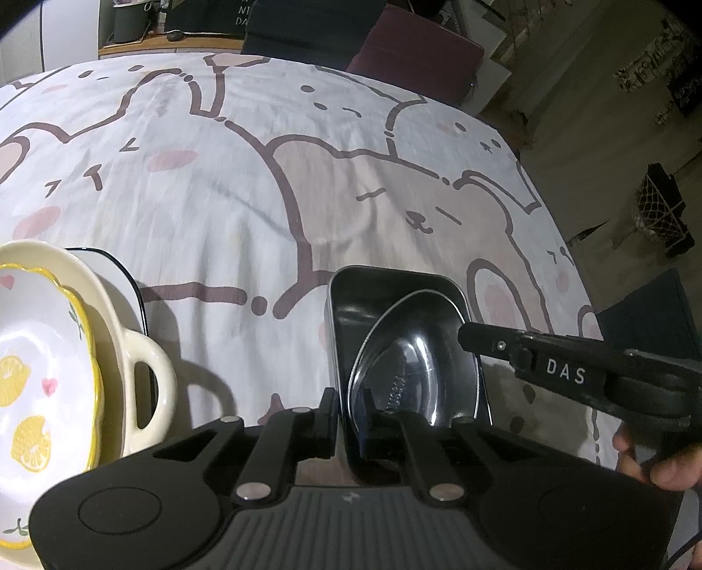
<question>What's the z-distance of the dark rectangular metal tray from the camera? Reply in plain English. If it isn't there, say "None".</question>
<answer>About 21.0 cm from the camera.</answer>
<question>Is there a white dark-rimmed plate in view?</question>
<answer>Yes</answer>
<question>Give a pixel on a cream handled dish, and its distance along the optical axis in centimetres. If it isn't there, say "None".</question>
<answer>x=131, y=373, 12.2 cm</answer>
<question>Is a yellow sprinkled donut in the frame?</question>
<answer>No</answer>
<question>what's the real distance the tablecloth at x=263, y=175 to point x=611, y=269
Reply in plain English. If it isn't there, say "None".</question>
<answer>approx 238.4 cm</answer>
